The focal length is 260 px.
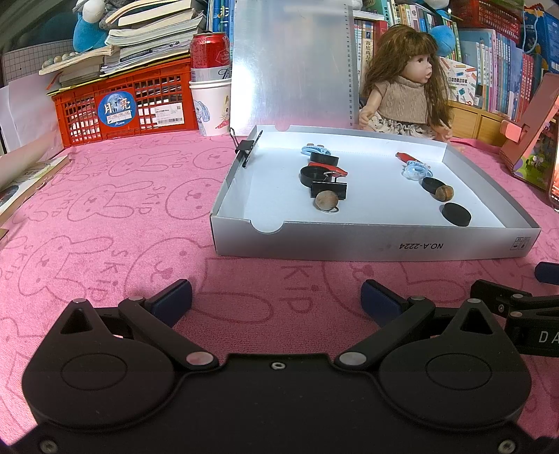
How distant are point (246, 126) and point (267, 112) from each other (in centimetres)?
4.2

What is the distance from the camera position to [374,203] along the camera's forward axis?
0.804 ft

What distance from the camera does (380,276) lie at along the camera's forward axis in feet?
0.555

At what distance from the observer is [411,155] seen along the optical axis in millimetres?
351

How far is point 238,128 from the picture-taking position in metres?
0.405

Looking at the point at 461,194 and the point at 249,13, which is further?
the point at 249,13

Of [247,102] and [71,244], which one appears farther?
[247,102]

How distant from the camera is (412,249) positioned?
0.170 metres

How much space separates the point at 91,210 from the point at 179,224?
125mm

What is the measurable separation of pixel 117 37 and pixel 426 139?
0.590 m

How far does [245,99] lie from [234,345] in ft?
1.250

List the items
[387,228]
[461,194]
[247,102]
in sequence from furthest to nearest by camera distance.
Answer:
[247,102] > [461,194] > [387,228]

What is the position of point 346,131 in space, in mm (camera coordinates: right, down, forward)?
(97, -127, 349)

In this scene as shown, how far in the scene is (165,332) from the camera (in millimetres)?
69

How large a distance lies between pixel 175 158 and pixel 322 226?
10.64 inches

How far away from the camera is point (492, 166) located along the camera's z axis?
38.2cm

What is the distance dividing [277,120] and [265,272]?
1.019 feet

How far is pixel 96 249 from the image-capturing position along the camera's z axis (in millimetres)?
187

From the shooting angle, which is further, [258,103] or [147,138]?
[147,138]

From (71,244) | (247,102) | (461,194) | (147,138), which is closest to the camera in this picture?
(71,244)

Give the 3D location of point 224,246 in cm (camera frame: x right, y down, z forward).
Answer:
(-3.8, 1.8, 17.9)

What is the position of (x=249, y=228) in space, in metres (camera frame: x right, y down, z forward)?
(-0.018, 0.005, 0.167)

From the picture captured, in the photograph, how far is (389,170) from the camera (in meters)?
0.305
